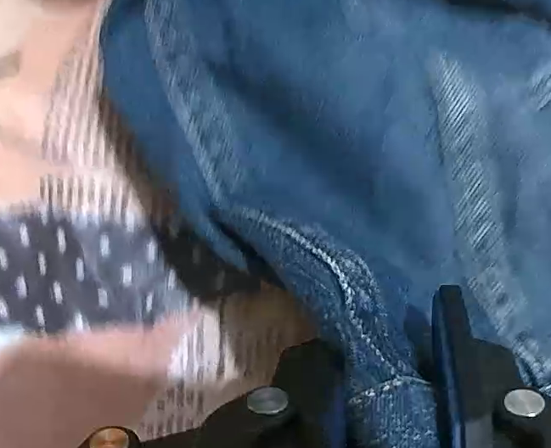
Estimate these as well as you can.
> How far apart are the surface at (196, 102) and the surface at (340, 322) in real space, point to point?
As the crow flies, the surface at (196, 102) to the surface at (340, 322) is 86 mm.
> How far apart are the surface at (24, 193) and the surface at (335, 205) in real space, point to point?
As the crow flies, the surface at (24, 193) to the surface at (335, 205) is 111 mm.
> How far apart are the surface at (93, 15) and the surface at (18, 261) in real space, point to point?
As the crow flies, the surface at (93, 15) to the surface at (18, 261) is 104 mm.
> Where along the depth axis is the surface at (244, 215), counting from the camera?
The surface at (244, 215) appears at a camera distance of 140 mm.
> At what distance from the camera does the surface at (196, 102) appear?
The surface at (196, 102) is at a depth of 158 mm.
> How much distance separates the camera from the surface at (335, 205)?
The z-distance from the camera to the surface at (335, 205) is 146 mm.
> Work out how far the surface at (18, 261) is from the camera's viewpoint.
The surface at (18, 261) sits 168 mm from the camera.
